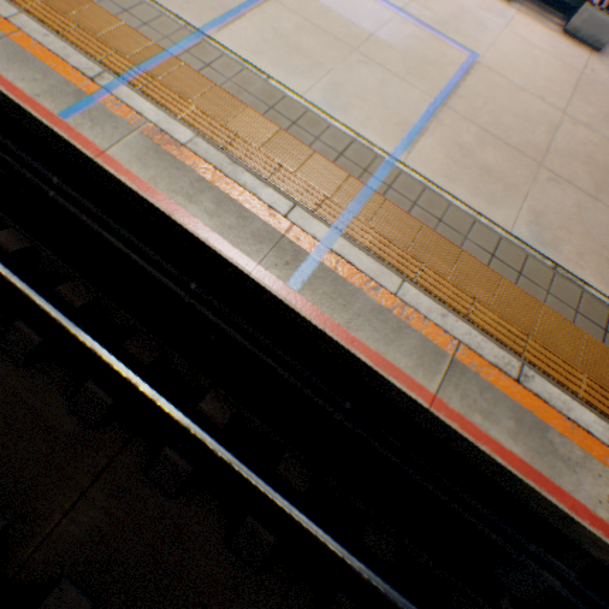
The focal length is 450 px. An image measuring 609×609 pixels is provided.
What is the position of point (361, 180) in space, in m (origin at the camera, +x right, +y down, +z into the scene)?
(0.65, -1.47, 5.28)

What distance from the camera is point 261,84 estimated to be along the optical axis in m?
5.51

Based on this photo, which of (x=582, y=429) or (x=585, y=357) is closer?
(x=582, y=429)

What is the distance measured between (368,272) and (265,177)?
1.51 meters

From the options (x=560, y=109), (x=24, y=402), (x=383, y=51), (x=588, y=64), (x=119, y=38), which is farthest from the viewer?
(x=588, y=64)

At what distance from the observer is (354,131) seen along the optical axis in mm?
5595

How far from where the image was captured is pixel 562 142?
6.80m

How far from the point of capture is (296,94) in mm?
5589

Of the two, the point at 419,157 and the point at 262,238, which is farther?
the point at 419,157

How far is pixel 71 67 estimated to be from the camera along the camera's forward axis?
4708 mm

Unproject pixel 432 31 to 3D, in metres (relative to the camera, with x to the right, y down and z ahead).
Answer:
(2.05, -4.44, 7.22)

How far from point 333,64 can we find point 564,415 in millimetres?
4988

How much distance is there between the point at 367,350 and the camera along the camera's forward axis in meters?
4.35

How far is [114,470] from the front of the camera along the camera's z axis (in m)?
4.33

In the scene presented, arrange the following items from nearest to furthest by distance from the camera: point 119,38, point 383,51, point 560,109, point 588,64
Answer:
point 119,38
point 383,51
point 560,109
point 588,64

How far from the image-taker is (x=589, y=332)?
17.4 feet

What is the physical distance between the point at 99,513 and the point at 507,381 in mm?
4009

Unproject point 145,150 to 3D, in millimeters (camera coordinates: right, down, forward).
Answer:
(-1706, -1651, 4530)

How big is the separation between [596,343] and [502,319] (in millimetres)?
1102

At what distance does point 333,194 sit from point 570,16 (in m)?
7.52

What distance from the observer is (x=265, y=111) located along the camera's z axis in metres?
5.32

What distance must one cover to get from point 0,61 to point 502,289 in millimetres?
6066

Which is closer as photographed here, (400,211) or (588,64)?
(400,211)
